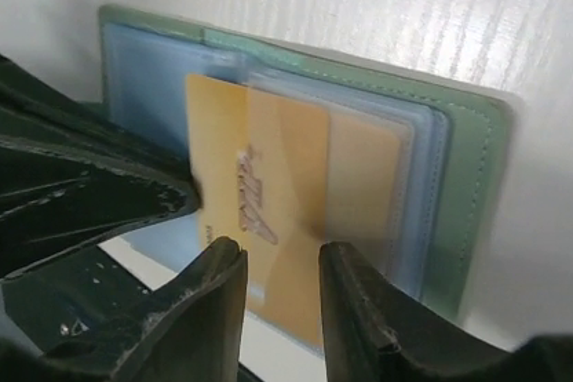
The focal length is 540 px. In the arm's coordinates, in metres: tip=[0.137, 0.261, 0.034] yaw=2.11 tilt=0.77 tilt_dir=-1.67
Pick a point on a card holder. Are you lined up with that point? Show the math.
Card holder: pixel (152, 53)
Going straight down, the gripper lands at: (326, 218)
Gap right in the image ≈ -0.081 m
Gap up in the image ≈ 0.038 m
Image right, in the arm's axes = (cos(yaw), sin(yaw)) = (cos(2.11), sin(2.11)) = (-0.513, 0.858)
Image up, in the arm's axes = (-sin(yaw), cos(yaw)) = (-0.858, -0.513)
Move = gap right × image right + gap up × image up = -0.081 × (-0.513, 0.858) + 0.038 × (-0.858, -0.513) = (0.009, -0.089) m
Goal = tip + move = (0.137, 0.261) + (0.009, -0.089) = (0.146, 0.172) m
Length of the move = √(0.009² + (-0.089)²) = 0.089 m
Lined up (within 0.02 m)? 0.089 ≥ 0.02, so no
